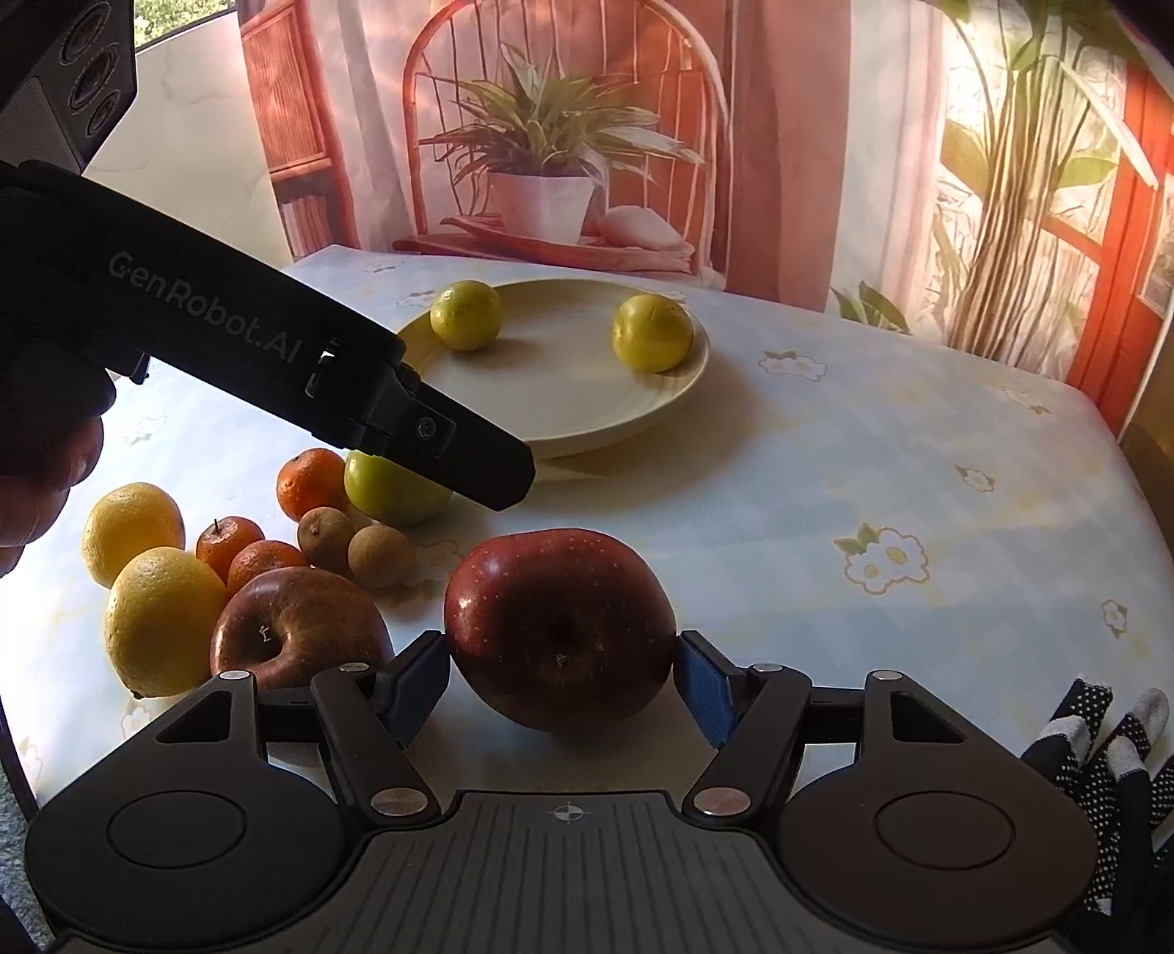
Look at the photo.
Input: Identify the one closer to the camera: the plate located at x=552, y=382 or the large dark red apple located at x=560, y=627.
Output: the large dark red apple
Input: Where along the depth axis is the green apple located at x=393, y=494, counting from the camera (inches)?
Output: 8.9 in
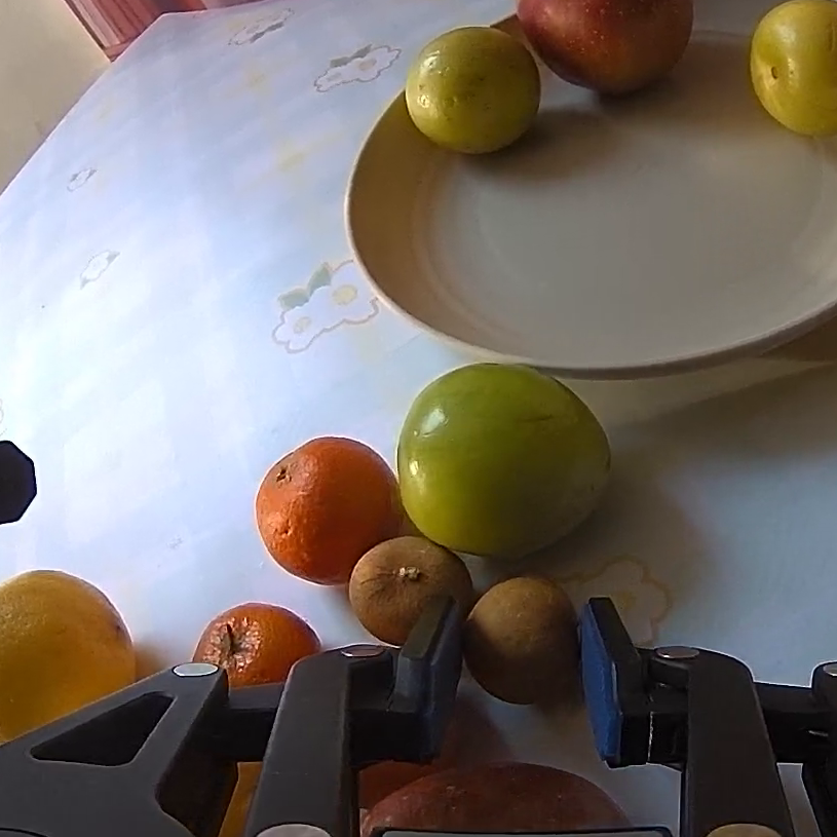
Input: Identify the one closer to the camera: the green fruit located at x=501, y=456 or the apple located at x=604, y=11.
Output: the green fruit
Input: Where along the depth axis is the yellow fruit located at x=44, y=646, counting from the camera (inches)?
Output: 6.7 in
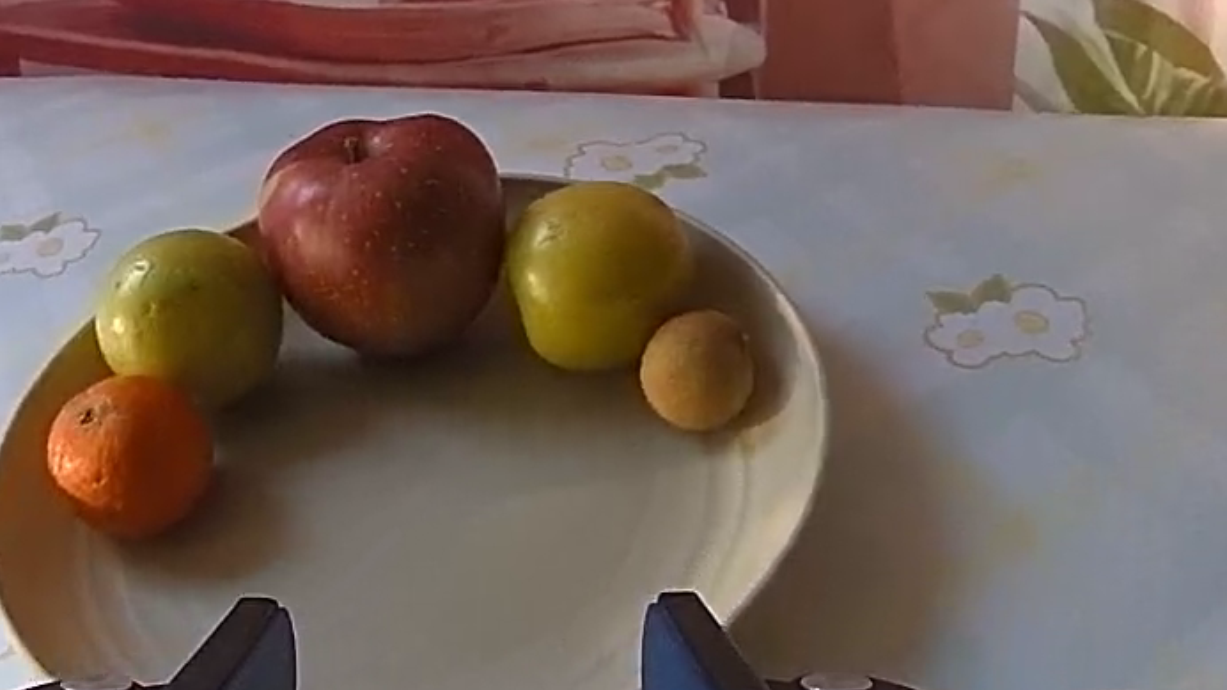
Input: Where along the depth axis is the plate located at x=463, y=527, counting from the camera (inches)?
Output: 11.9 in
